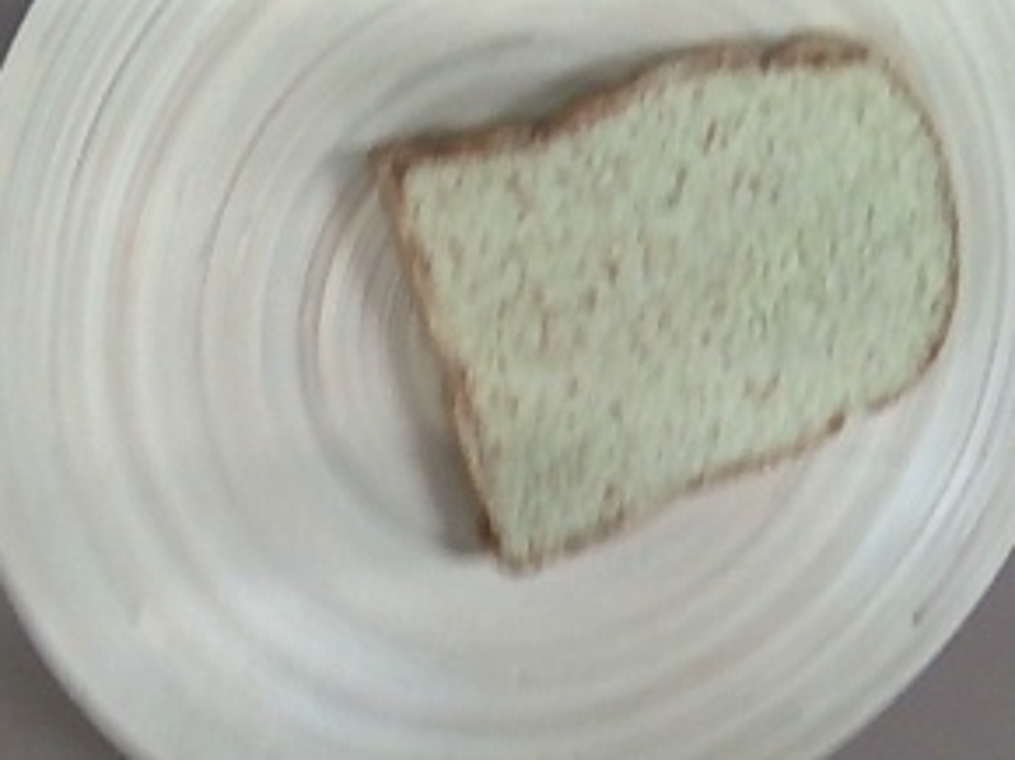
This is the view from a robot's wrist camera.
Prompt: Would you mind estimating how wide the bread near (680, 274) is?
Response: Around 14.1 cm, I'd say.

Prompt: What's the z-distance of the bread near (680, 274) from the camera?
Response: Around 35.5 cm.

